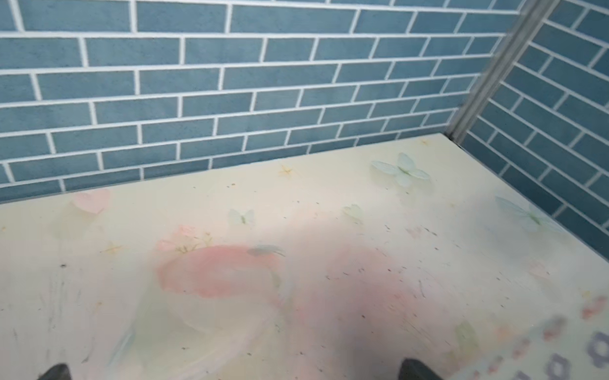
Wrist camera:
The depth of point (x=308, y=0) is 19.2 inches.
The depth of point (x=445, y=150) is 33.0 inches.
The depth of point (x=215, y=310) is 15.6 inches.
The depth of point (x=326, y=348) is 16.2 inches.
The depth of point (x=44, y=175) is 16.9 inches.
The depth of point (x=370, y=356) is 16.7 inches.
